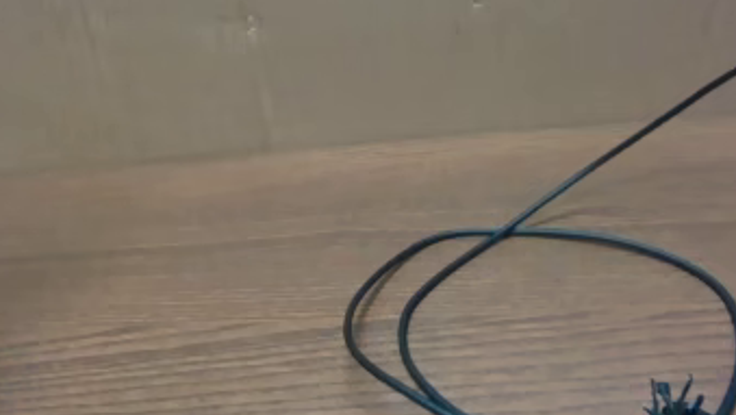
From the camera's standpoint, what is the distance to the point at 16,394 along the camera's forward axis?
0.391m

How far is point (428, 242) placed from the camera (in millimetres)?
481

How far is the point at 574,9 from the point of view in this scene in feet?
1.896

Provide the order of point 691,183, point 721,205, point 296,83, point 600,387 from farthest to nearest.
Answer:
point 296,83, point 691,183, point 721,205, point 600,387

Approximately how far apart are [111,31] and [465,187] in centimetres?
34.5

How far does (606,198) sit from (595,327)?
5.61 inches

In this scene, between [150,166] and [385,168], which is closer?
[385,168]

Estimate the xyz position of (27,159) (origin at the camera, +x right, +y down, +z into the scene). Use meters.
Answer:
(-0.342, -0.048, 0.679)

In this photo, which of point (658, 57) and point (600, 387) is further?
point (658, 57)

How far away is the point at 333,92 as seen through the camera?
2.049 feet

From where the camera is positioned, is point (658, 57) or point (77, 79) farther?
point (77, 79)

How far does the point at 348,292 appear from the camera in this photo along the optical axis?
17.41 inches

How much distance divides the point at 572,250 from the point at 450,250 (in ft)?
0.246

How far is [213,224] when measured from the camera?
1.765ft

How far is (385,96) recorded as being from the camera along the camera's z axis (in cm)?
62.3

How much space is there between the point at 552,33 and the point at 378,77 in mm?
148

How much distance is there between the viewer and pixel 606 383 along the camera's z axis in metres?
0.351

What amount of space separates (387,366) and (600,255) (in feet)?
0.514

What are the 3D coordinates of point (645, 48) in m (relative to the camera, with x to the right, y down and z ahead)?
(0.226, -0.130, 0.588)

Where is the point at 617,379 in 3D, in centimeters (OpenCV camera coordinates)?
(12.0, 8.2, 35.3)

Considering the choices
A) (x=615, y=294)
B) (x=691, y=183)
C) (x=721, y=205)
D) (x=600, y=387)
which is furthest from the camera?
(x=691, y=183)

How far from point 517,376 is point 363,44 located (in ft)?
1.113

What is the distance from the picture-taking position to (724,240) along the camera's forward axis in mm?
444
